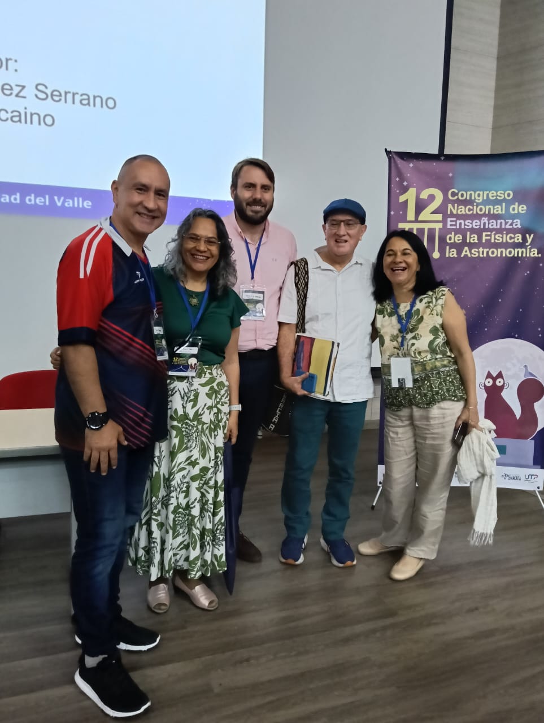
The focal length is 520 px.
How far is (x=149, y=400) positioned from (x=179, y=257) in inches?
21.9

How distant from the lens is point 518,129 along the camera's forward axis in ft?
15.4

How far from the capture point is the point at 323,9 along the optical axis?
3732mm

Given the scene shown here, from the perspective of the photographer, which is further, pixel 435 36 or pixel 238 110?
pixel 435 36

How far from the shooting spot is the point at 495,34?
474 centimetres

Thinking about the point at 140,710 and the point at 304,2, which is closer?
the point at 140,710

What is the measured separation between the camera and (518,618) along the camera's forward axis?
6.67 feet

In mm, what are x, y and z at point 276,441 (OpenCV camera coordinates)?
(37, 646, 4242)

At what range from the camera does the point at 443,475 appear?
2250 millimetres

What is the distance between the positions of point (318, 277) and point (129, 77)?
186 centimetres

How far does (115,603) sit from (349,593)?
970 millimetres

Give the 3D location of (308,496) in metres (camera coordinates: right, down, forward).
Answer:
(0.16, 0.61, 2.38)

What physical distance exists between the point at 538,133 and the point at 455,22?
48.1 inches

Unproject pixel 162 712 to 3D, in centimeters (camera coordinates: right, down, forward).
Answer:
(-32, 102, 153)

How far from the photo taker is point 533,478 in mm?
3066

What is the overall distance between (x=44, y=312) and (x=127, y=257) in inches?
82.9

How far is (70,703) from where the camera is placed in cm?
155

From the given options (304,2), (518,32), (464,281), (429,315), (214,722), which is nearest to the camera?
(214,722)

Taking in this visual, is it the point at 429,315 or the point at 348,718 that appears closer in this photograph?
the point at 348,718

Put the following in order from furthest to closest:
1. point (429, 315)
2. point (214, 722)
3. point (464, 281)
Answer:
point (464, 281), point (429, 315), point (214, 722)

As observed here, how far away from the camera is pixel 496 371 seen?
307 cm

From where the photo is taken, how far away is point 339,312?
2.16m

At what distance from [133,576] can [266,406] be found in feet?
3.05
